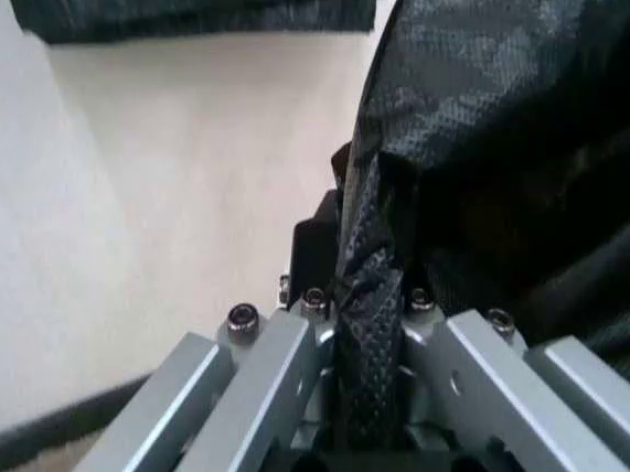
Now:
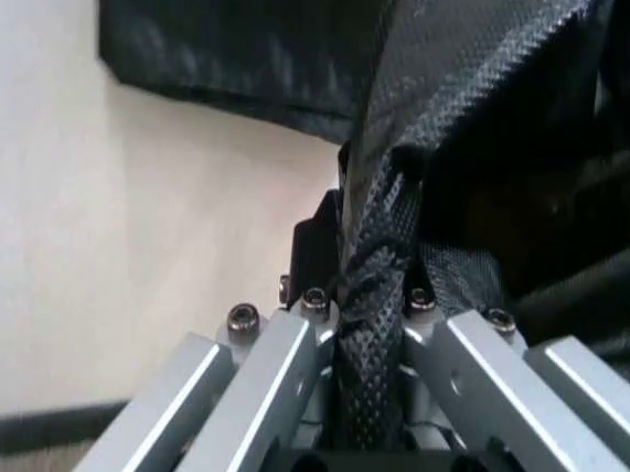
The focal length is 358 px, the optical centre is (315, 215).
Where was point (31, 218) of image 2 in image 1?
[19, 219]
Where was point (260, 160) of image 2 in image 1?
[236, 84]
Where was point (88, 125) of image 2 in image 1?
[43, 104]
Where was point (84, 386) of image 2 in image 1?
[122, 362]
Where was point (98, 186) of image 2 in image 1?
[74, 166]
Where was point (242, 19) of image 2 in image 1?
out of view
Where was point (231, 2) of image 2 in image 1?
out of view
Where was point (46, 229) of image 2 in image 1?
[38, 225]
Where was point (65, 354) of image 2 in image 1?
[95, 338]
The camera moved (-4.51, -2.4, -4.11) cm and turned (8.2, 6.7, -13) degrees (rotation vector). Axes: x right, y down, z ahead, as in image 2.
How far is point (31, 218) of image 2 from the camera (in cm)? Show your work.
In image 1: (19, 219)
Lens distortion: small
Without the rotation = (19, 219) rotated by (-8.2, -6.7, 13) degrees = (-57, 194)
Shift in x = -57 - 31 = -88 px
Pixels from centre = -57 - 315 = -372 px
Depth = (focal length * move right - pixels from centre * move ahead) / shift = (358 * (-4.51) - (-372) * (-4.11)) / (-88) = (-1614.58 - 1528.92) / (-88) = -3143.5 / (-88) = 35.7 cm
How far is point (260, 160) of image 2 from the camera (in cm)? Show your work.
In image 1: (236, 84)
Lens distortion: small, but non-square pixels can throw off triangulation
Estimated depth ≈ 42.9 cm
